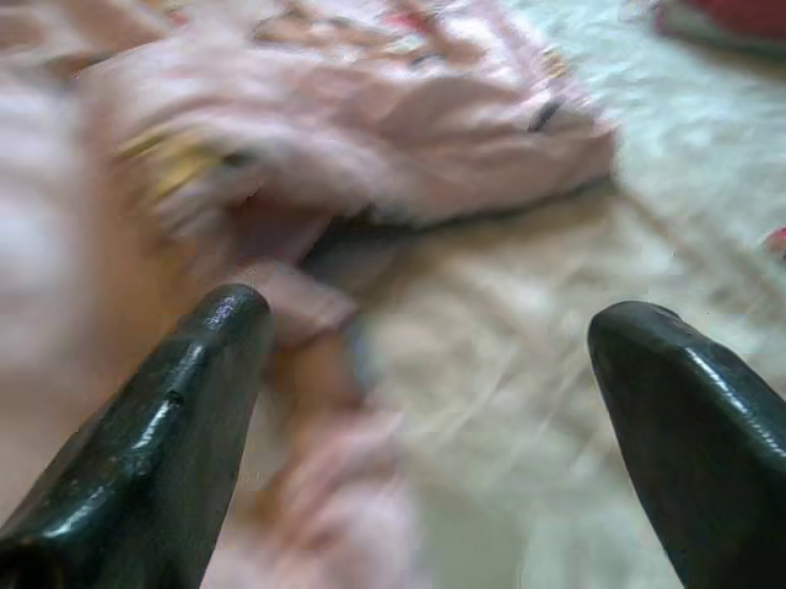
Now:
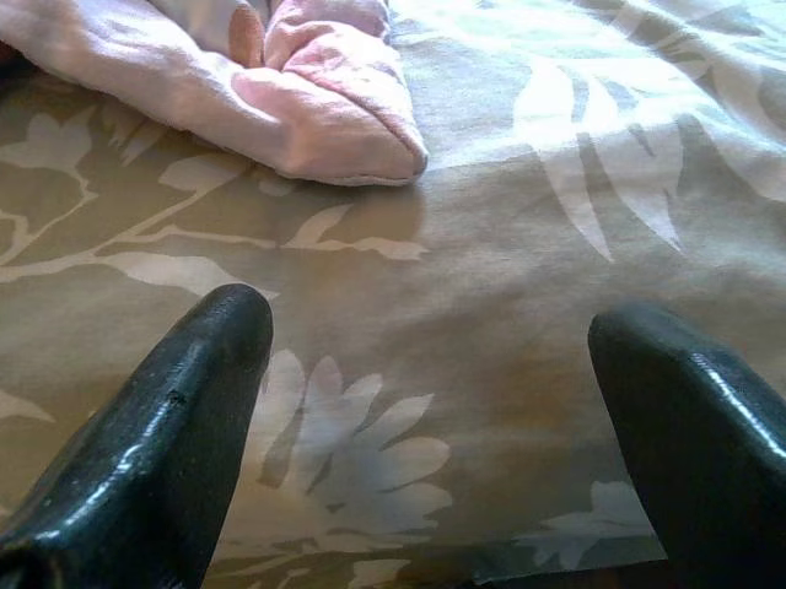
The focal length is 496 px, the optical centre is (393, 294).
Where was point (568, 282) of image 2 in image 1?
out of view
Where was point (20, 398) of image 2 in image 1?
out of view
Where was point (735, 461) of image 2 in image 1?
on the gripper
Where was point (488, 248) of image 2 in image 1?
out of view
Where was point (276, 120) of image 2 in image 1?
out of view
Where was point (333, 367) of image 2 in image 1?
out of view
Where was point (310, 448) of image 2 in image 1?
out of view
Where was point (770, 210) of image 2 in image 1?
out of view
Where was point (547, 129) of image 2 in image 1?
out of view
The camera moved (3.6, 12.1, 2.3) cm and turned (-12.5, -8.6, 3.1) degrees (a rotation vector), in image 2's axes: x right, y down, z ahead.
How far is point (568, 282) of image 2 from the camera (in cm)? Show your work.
In image 1: out of view, so can't triangulate
Depth: about 13.7 cm
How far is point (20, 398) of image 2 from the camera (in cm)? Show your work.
In image 1: out of view, so can't triangulate
Depth: about 13.1 cm
